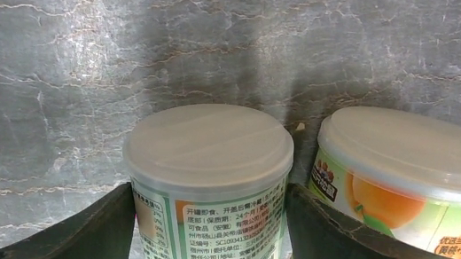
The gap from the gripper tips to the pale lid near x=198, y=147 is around 29 mm.
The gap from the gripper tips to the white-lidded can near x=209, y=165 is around 33 mm.
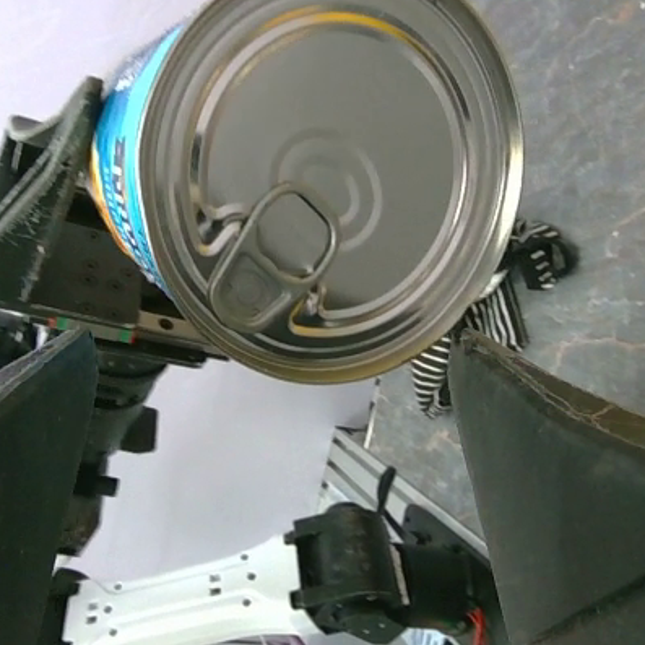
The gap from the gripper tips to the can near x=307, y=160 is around 49 mm.
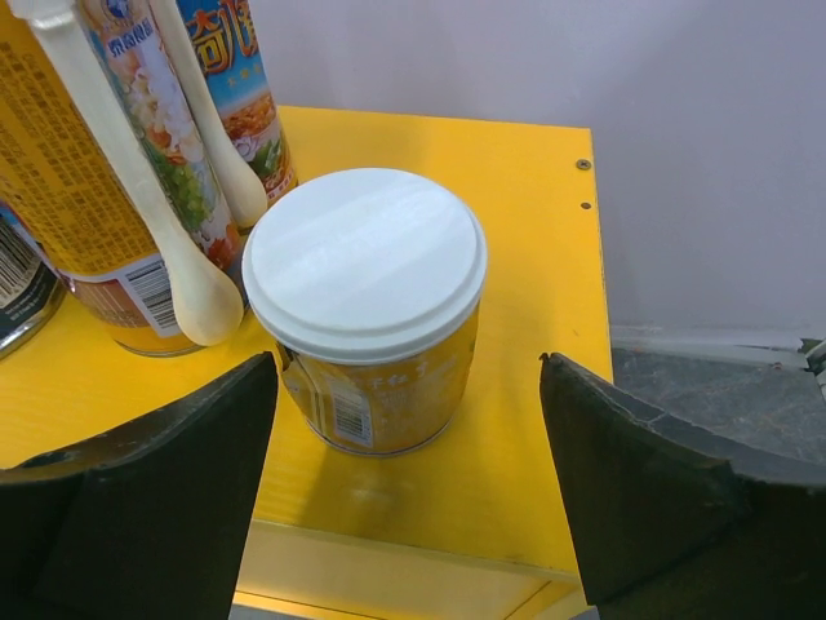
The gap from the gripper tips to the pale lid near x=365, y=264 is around 38 mm.
